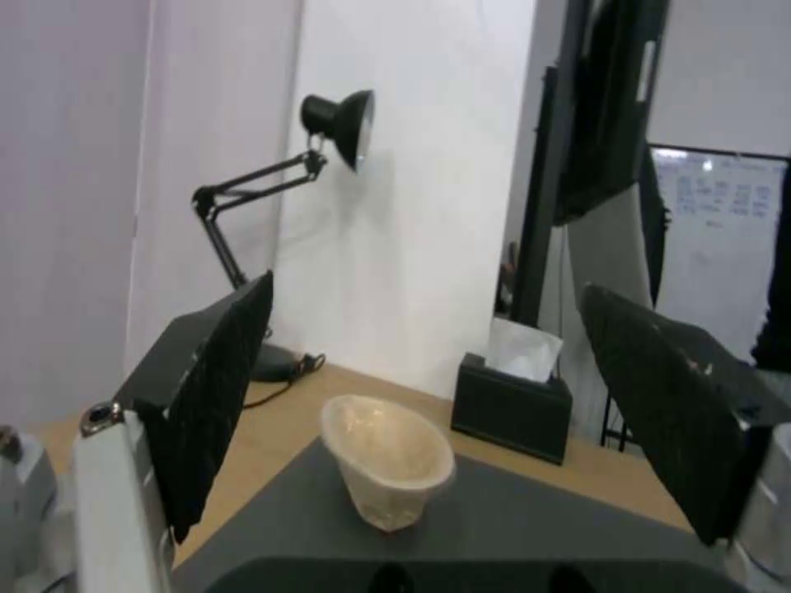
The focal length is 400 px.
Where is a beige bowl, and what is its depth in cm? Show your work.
Location: (394, 455)
Edges: (364, 397), (420, 513)
Size in the image = √((420 − 364)² + (513 − 397)²) = 129 px
Real size ≈ 17.1 cm
Depth = focal length × real size ÷ size in the image = 400 × 17.1 ÷ 129 = 53.0 cm
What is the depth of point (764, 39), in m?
2.34
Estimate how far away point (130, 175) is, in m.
1.01
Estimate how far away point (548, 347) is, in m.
0.76
